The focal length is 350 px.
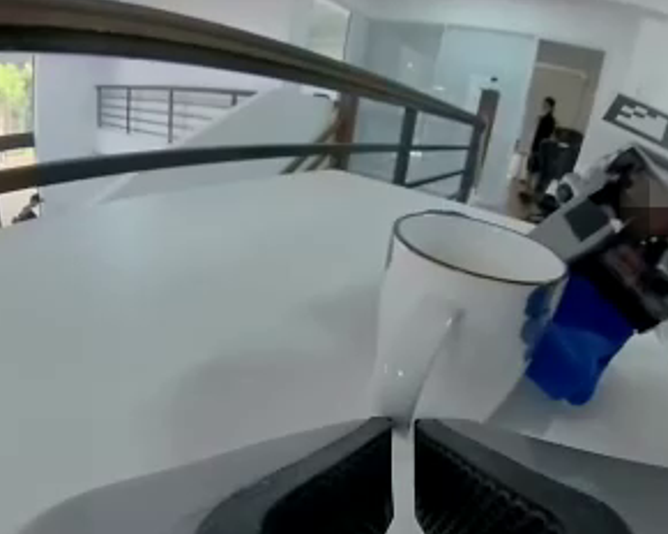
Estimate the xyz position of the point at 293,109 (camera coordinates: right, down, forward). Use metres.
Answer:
(-0.378, -1.365, 2.892)

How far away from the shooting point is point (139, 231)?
14.40 inches

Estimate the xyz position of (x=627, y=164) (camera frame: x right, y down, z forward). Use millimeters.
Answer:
(178, -63, 162)

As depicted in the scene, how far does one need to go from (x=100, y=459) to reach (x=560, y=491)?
0.181 metres

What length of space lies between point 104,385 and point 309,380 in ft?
0.385

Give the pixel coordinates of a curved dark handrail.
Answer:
[67, 31]

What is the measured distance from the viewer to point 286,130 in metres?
2.858

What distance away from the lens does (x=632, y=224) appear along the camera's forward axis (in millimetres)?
165

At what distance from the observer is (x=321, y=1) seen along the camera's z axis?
12.635 ft

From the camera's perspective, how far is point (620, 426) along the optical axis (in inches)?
6.84

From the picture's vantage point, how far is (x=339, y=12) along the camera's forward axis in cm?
405.8

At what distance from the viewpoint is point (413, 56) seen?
13.430 feet

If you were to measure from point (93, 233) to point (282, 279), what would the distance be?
0.215 m

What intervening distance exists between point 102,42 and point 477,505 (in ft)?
2.068

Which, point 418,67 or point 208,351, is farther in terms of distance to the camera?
point 418,67

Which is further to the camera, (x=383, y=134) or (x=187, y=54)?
(x=383, y=134)

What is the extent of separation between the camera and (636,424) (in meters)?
0.173

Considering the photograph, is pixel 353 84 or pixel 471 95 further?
pixel 471 95
